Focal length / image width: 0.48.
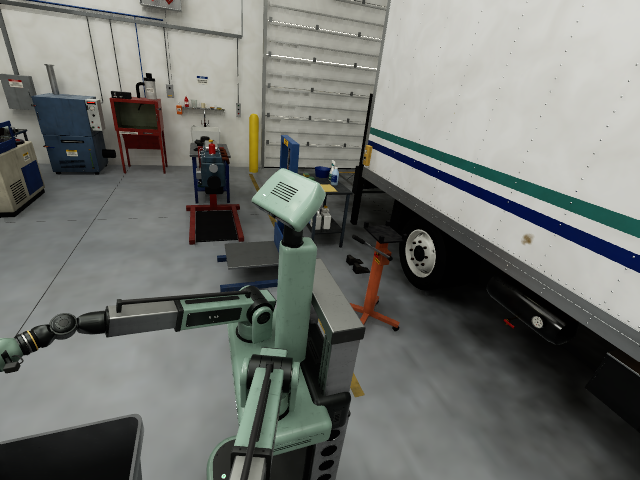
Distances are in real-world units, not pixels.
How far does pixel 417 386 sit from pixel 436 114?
2415 mm

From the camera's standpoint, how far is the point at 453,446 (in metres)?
2.03

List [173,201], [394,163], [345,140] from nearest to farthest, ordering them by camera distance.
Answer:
[394,163], [173,201], [345,140]

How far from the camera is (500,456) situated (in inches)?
78.76

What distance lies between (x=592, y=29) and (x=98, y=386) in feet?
12.31

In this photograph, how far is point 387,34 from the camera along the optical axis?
12.245ft

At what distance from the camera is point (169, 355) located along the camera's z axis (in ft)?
8.00

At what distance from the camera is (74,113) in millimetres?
5412

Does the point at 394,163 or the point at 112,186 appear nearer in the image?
the point at 394,163

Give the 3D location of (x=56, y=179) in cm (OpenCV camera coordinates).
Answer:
(-457.7, -105.1, 554.0)

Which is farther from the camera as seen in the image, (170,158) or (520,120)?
(170,158)

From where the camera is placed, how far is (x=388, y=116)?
150.20 inches

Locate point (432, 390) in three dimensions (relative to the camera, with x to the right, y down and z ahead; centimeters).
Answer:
(84.4, 112.9, 239.3)

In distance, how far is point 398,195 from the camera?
370.7cm

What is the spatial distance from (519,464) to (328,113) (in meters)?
7.12

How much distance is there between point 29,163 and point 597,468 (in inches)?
271.16

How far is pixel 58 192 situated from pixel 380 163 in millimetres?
5004

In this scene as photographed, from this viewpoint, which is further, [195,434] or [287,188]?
[195,434]

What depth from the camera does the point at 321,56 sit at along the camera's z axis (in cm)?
689.5

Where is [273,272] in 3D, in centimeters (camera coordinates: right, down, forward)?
(-52.6, 36.8, 360.9)

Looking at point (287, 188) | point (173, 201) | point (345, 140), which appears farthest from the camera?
point (345, 140)

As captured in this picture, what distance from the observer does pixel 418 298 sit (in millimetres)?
3439

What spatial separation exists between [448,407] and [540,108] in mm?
2140
